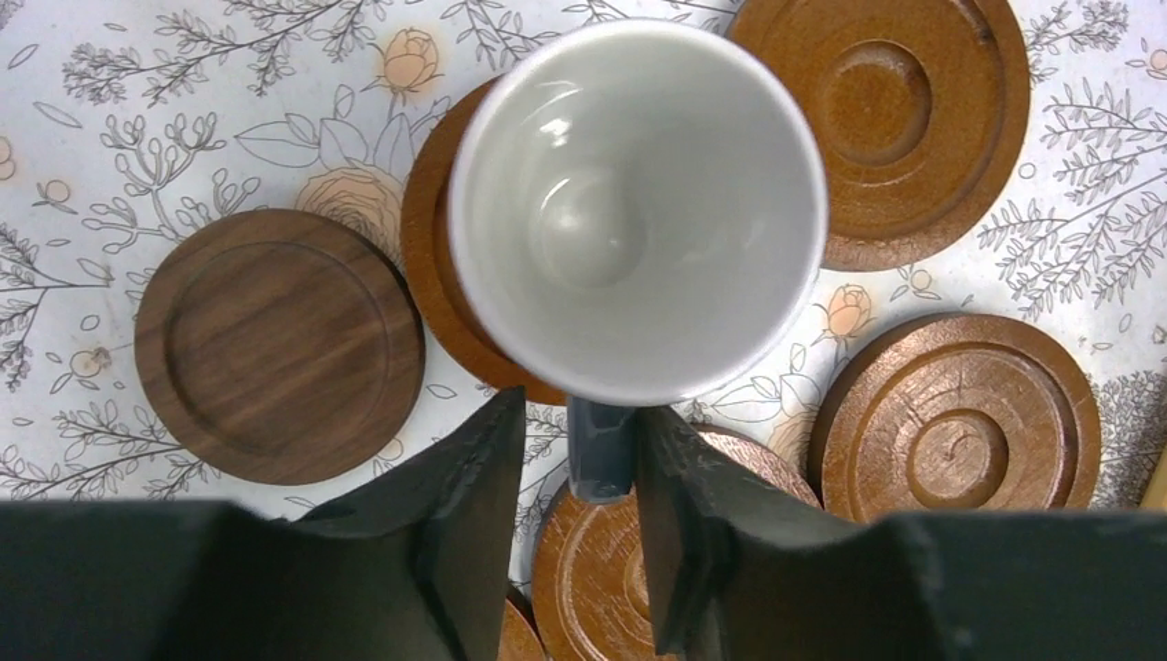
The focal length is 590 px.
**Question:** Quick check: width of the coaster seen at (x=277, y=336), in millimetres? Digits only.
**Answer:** 88

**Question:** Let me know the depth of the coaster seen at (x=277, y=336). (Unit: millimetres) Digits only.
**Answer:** 188

